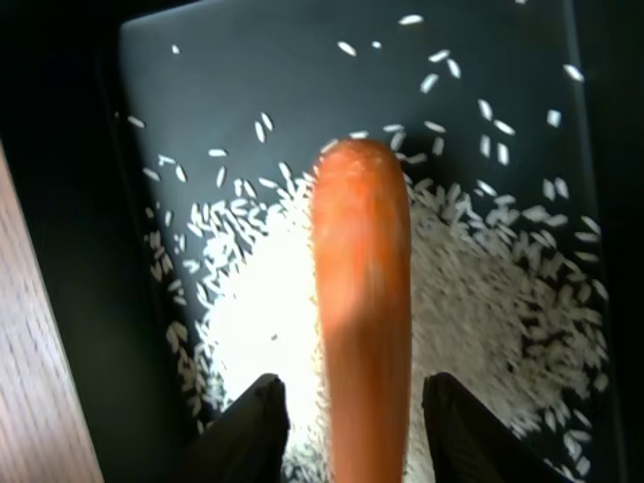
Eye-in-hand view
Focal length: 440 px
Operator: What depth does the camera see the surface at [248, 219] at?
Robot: 0.165 m
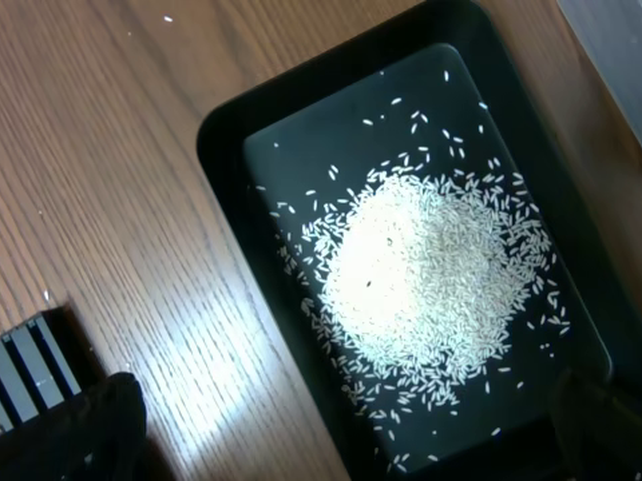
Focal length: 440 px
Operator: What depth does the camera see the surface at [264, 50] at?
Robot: 0.295 m
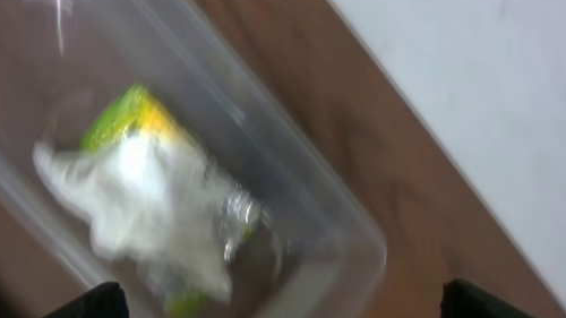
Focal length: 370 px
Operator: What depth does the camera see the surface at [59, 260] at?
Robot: 0.231 m
